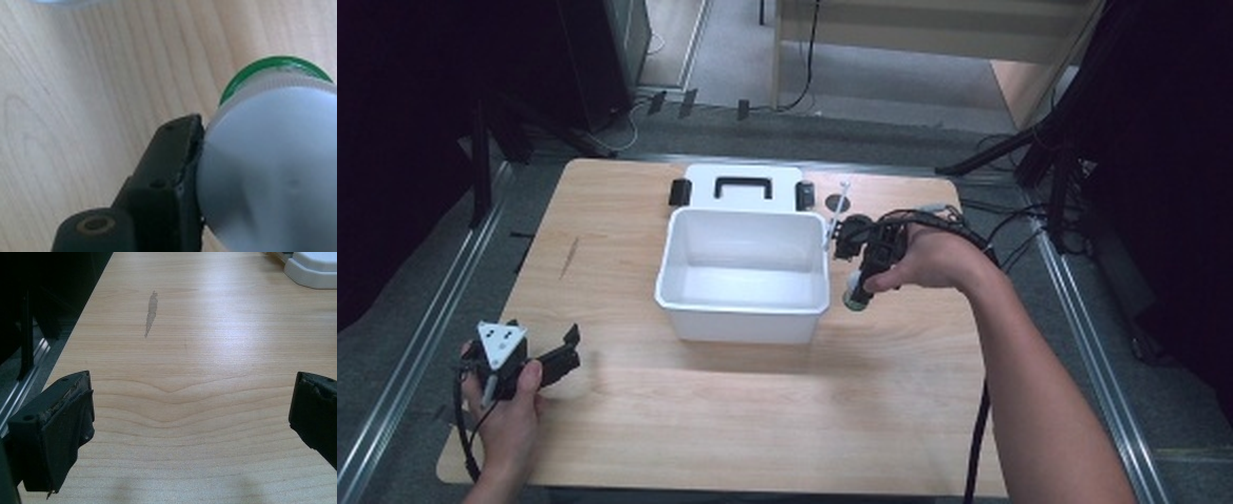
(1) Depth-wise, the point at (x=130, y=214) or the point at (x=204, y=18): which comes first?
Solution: Between the point at (x=204, y=18) and the point at (x=130, y=214), the nearer to the camera turns out to be the point at (x=130, y=214).
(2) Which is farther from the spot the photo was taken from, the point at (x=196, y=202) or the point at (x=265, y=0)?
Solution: Between the point at (x=196, y=202) and the point at (x=265, y=0), the more distant from the lens is the point at (x=265, y=0).
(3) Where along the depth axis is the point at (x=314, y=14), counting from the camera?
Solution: Seen from the camera, the point at (x=314, y=14) lies at a depth of 0.199 m.
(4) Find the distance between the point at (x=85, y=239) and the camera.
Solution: By my estimate, the point at (x=85, y=239) is 0.069 m from the camera.
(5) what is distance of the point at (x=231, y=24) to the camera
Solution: The point at (x=231, y=24) lies at roughly 0.207 m from the camera.
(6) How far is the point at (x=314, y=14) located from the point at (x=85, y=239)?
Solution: The direct distance between the point at (x=314, y=14) and the point at (x=85, y=239) works out to 0.168 m.
